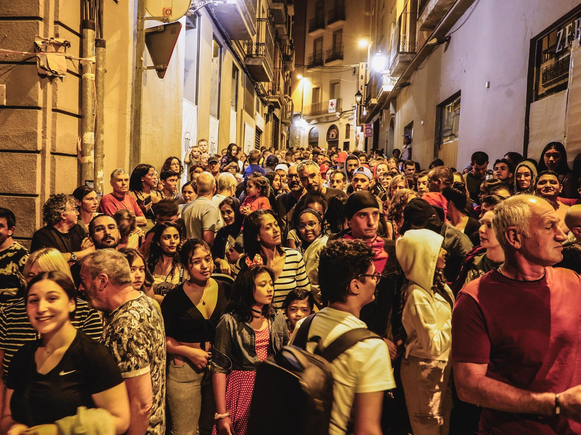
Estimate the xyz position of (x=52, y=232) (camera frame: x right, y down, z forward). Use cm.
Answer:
(-217, 13, 482)

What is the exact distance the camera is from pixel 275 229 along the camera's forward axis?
4457 mm

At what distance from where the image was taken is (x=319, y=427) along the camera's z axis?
2.05 meters

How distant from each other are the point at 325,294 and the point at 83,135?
508 centimetres

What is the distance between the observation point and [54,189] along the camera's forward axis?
20.4 ft

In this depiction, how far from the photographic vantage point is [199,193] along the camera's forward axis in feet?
20.4

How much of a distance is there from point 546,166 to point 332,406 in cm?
569

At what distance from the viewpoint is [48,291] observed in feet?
8.37

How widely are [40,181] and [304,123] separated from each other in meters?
45.6

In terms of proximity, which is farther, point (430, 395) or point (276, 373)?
point (430, 395)

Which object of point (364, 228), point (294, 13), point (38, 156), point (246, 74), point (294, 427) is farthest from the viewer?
point (294, 13)

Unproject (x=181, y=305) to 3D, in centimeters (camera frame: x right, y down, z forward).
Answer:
(-79, 64, 384)

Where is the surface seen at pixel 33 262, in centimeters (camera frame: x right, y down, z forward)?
(-165, 29, 338)

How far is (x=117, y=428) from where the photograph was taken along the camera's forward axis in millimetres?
2534

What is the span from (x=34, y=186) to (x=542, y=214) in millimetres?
5540

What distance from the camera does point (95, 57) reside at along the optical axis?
658cm

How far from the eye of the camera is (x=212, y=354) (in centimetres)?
364

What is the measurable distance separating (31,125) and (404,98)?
18.9m

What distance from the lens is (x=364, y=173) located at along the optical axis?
25.2 ft

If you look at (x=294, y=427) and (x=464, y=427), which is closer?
(x=294, y=427)

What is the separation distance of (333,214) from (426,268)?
7.29ft

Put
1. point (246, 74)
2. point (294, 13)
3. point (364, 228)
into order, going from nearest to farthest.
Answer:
point (364, 228) < point (246, 74) < point (294, 13)
